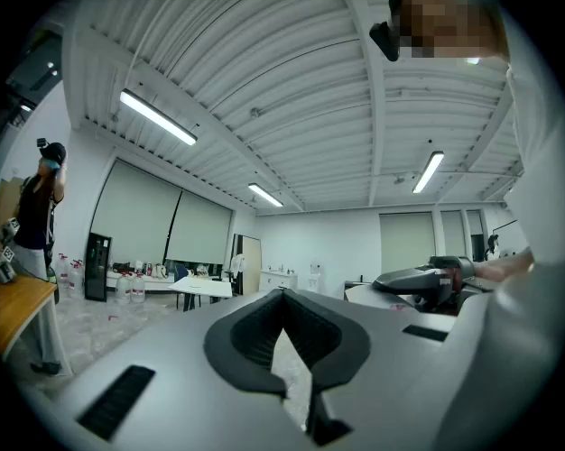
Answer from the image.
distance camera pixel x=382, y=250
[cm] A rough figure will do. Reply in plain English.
Somewhere near 327 centimeters.
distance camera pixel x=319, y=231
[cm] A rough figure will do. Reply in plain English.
Somewhere near 425 centimeters.
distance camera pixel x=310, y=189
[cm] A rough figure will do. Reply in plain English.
Somewhere near 349 centimeters.
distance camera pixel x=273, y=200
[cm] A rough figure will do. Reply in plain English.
Somewhere near 342 centimeters.
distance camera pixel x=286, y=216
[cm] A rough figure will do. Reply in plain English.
Somewhere near 497 centimeters.
